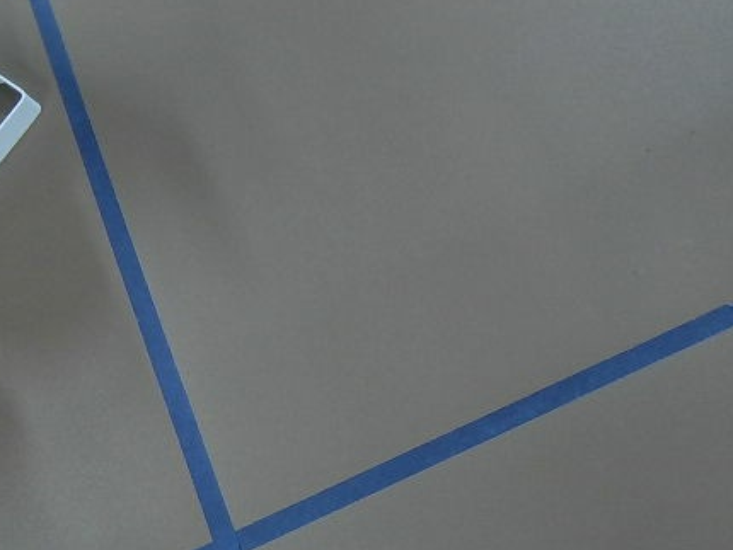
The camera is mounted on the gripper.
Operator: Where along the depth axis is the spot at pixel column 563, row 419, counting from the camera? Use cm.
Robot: 32.1 cm.
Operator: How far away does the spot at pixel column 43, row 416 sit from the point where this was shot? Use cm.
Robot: 36.9 cm.
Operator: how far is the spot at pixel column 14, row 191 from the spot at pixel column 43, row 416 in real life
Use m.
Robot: 0.114 m.
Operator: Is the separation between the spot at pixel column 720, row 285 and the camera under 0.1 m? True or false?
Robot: False.
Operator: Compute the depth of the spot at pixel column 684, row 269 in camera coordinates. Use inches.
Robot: 12.9 in.
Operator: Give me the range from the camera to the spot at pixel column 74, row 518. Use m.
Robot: 0.352 m.
